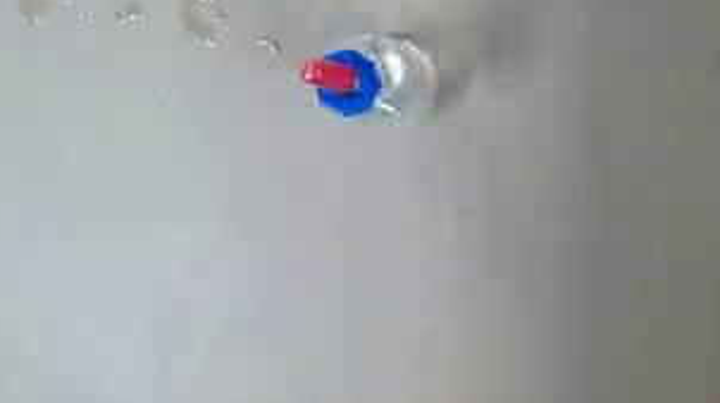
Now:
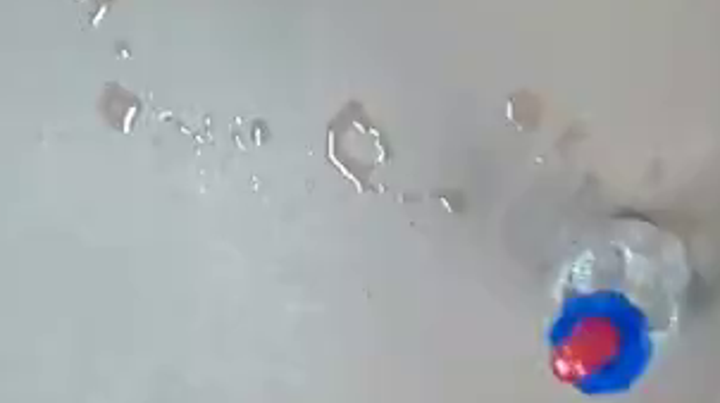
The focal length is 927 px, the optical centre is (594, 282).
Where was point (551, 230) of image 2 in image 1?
hidden
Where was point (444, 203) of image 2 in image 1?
[266, 45]
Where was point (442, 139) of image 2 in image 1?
[259, 0]
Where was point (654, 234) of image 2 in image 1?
[409, 47]
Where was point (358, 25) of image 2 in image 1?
out of view
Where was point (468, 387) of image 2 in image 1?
[299, 178]
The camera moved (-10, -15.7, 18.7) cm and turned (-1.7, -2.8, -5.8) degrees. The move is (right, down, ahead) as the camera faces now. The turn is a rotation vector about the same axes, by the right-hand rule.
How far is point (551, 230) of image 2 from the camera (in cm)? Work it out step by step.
Match in image 1: hidden, so can't triangulate
Estimated depth ≈ 41.6 cm
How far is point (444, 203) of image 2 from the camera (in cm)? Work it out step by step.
Match in image 1: (266, 45)
Lens distortion: small
Corrected for the turn = (266, 45) rotated by (1.7, 2.8, 5.8) degrees = (340, -10)
Parallax in y = -10 - 203 = -213 px
Pixels from centre = -10 - 282 = -292 px
Depth = (focal length * move down - pixels from centre * move ahead) / parallax = (927 * (-15.7) - (-292) * 18.7) / (-213) = (-14553.9 - (-5460.4)) / (-213) = -9093.5 / (-213) = 42.7 cm
